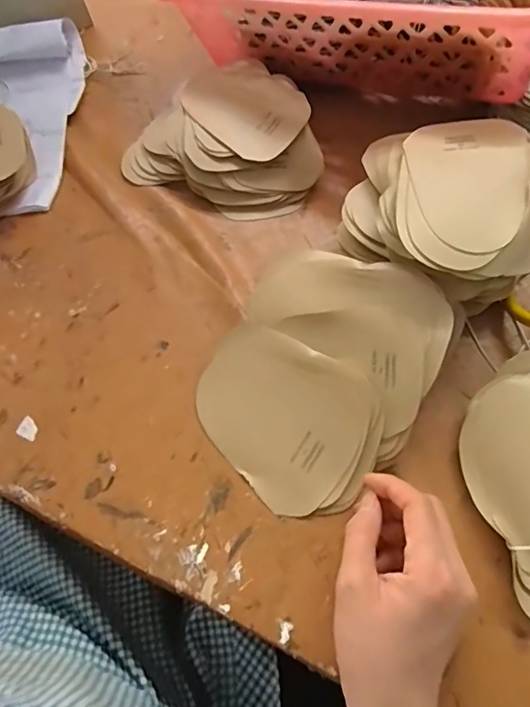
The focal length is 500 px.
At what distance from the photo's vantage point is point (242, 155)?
462 millimetres

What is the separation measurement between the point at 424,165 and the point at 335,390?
191 mm

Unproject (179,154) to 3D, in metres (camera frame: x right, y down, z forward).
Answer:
(-0.084, -0.196, 0.477)

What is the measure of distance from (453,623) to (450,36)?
1.380 feet

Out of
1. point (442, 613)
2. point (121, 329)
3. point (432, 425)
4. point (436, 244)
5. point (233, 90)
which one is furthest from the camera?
point (233, 90)

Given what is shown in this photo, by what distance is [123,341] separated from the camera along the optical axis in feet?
1.441

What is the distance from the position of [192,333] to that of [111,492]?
13.8 centimetres

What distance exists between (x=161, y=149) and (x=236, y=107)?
3.45 inches

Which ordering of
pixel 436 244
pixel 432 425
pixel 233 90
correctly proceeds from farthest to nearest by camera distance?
pixel 233 90 → pixel 432 425 → pixel 436 244

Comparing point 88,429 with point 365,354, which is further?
point 88,429

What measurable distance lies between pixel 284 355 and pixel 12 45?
1.582 ft

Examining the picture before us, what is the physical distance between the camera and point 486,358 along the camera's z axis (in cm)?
41.6

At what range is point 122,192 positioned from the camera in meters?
0.504

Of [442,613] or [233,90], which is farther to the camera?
[233,90]

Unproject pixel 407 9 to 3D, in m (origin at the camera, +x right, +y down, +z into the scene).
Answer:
(0.117, -0.283, 0.377)

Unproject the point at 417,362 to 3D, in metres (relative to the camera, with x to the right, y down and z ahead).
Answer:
(0.111, 0.005, 0.363)

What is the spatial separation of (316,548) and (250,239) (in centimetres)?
27.0

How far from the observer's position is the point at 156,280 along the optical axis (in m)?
0.463

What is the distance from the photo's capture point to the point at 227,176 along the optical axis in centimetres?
46.9

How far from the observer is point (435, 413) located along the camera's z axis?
1.297 feet

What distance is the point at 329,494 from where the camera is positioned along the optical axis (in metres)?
0.379

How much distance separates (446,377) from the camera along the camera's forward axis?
41.0cm

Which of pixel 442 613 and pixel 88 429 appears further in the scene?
pixel 88 429
